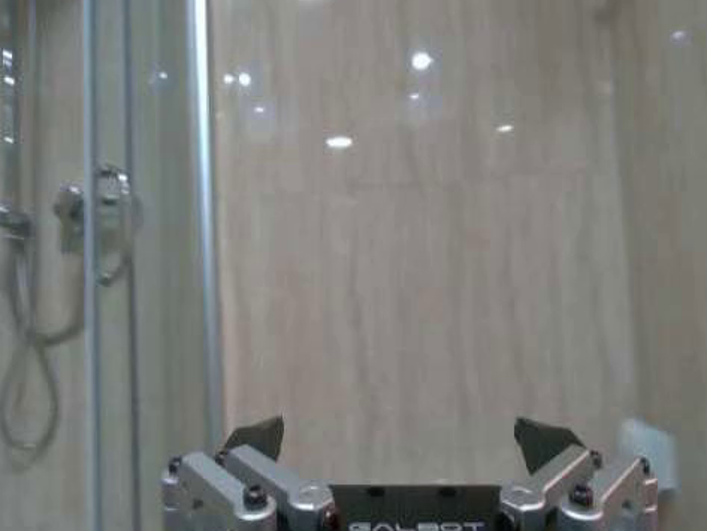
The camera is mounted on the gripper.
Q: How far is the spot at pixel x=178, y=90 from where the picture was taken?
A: 130.9 cm
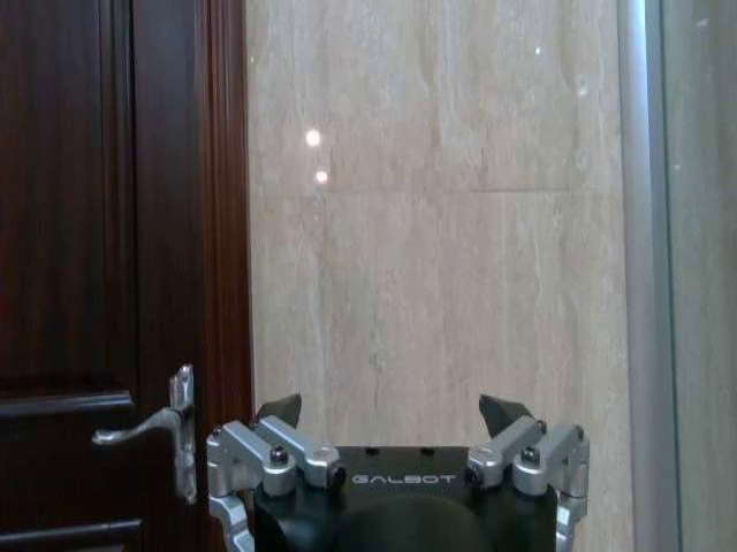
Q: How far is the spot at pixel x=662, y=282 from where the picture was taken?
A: 48.1 cm
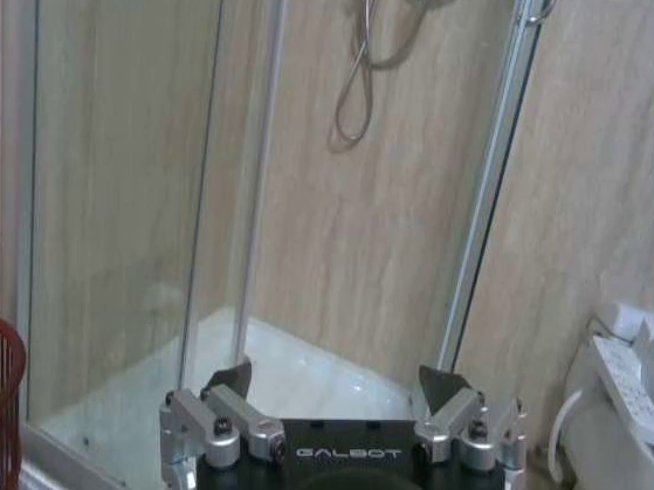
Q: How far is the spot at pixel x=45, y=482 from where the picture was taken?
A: 72.6 cm
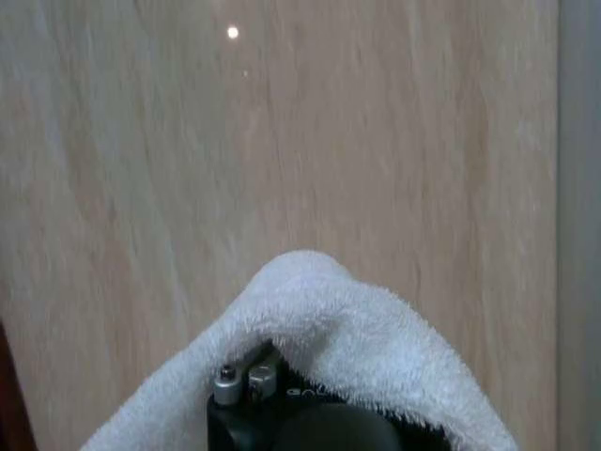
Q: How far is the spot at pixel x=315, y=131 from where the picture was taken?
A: 25.5 cm
